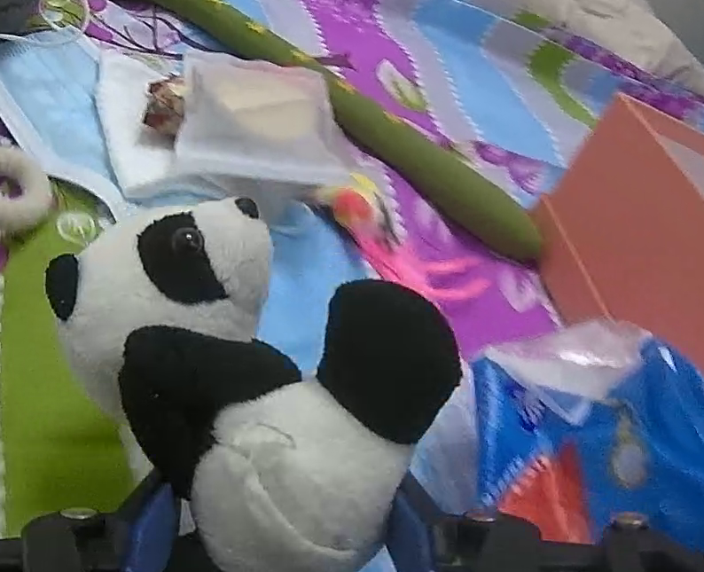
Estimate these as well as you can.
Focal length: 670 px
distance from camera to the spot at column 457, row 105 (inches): 21.2
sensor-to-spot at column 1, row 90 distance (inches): 12.0
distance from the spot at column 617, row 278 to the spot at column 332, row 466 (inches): 11.5
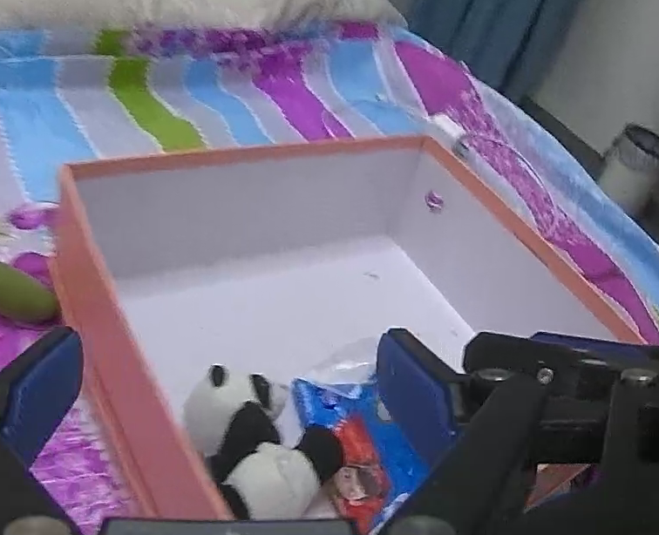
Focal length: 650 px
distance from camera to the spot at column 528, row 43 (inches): 91.7
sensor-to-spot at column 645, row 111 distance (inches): 86.1
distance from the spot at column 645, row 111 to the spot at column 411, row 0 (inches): 41.8
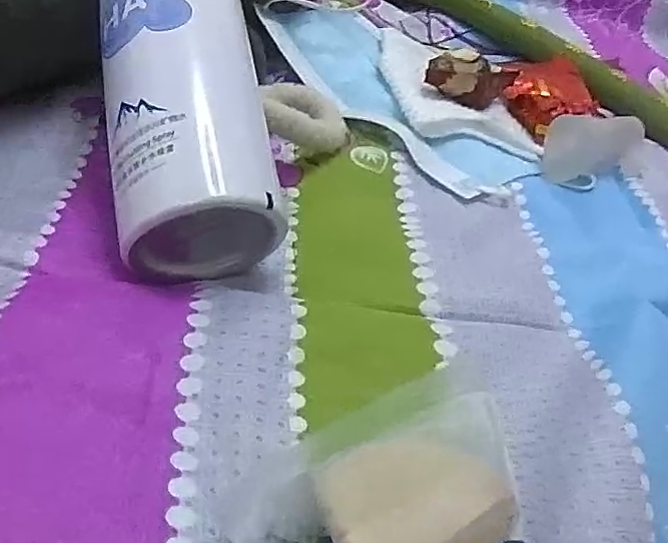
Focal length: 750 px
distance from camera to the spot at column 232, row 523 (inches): 7.4
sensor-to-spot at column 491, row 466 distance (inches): 6.1
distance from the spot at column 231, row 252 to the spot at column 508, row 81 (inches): 8.6
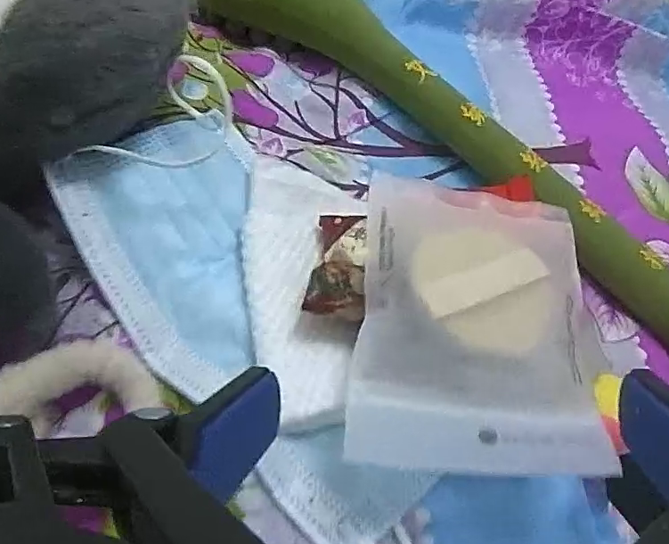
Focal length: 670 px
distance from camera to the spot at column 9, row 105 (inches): 7.9
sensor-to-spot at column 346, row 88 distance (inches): 13.8
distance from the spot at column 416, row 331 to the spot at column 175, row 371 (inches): 3.3
